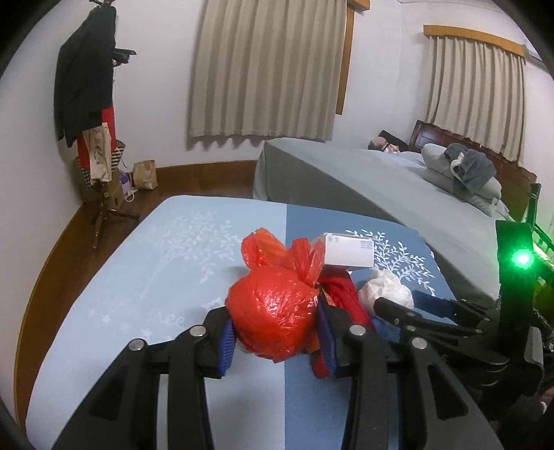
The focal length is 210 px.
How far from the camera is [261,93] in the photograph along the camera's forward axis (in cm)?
166.3

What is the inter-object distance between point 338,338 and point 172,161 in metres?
2.092

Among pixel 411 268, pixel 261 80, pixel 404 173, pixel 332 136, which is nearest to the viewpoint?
pixel 411 268

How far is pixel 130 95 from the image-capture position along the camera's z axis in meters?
1.192

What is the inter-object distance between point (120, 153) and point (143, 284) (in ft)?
4.730

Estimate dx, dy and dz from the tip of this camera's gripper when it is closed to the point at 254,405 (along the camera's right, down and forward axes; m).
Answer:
(-0.019, 0.109, 0.007)

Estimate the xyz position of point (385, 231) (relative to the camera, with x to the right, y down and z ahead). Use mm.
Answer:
(235, -11, 417)

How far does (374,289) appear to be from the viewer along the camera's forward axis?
19.2 cm

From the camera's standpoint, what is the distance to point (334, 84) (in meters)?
1.830

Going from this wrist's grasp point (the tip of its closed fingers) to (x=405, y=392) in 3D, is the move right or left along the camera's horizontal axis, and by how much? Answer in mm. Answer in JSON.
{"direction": "right", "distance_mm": 45}

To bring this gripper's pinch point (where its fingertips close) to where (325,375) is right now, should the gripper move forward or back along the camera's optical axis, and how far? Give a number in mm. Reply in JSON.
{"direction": "forward", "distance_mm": 32}

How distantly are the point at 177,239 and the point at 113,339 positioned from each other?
0.192 meters

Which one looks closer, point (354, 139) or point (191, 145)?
point (191, 145)

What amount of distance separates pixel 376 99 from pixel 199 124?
2.296 m

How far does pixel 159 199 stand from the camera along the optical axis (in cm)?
154.8

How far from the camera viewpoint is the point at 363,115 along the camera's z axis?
2287 millimetres

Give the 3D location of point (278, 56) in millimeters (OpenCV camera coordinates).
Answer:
(19, -1699, 1481)

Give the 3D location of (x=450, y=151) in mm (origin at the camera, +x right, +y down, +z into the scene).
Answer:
(1273, -620, 1070)

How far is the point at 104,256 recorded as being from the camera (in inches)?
35.90

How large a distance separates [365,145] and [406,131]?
675 millimetres

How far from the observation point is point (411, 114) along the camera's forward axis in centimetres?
214.7

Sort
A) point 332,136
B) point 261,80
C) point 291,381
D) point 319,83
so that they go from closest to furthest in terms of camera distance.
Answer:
point 291,381, point 261,80, point 319,83, point 332,136

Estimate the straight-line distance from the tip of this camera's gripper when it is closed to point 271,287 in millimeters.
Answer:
40

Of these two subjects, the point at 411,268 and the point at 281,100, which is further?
the point at 281,100

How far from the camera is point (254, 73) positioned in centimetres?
151.2

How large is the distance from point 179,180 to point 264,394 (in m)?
2.039
